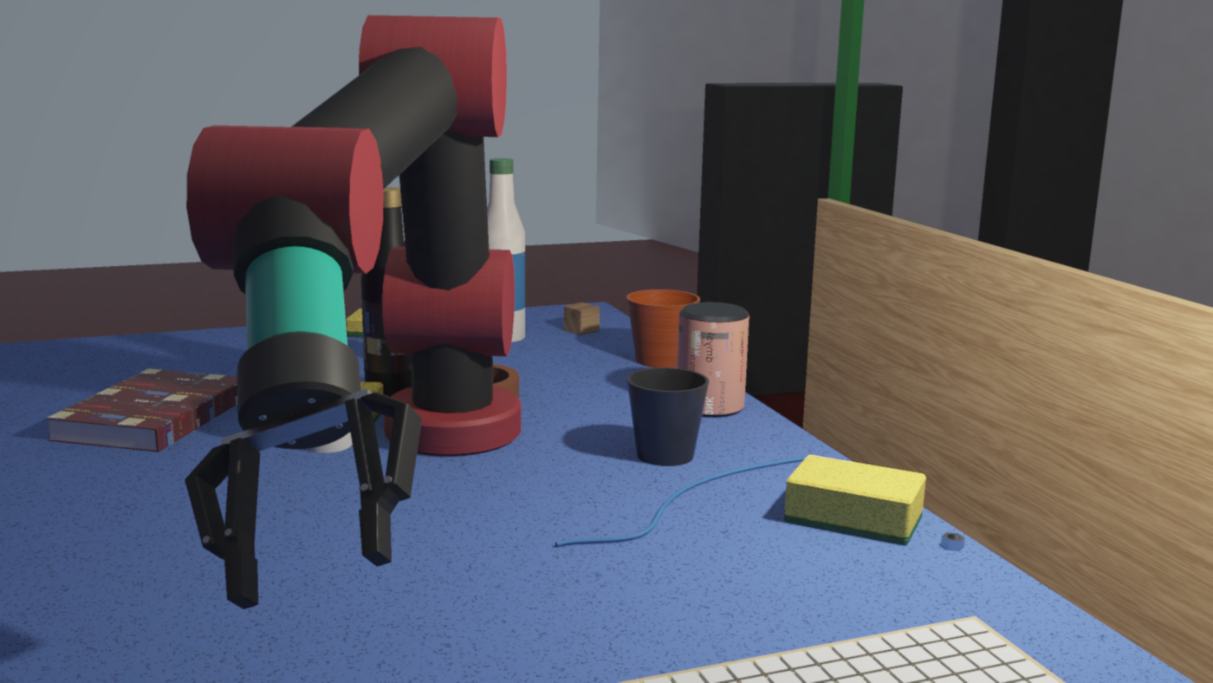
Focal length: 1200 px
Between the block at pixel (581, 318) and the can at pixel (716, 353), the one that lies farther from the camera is the block.
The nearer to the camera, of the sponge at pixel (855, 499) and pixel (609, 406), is the sponge at pixel (855, 499).
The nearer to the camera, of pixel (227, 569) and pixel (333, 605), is pixel (227, 569).
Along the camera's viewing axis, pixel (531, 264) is 18.1 ft out.
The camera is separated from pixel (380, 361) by 4.1 ft.
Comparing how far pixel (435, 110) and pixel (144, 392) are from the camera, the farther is pixel (144, 392).
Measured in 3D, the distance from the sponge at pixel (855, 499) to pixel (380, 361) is 1.8 ft.
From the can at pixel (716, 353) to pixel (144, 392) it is 2.0 ft.
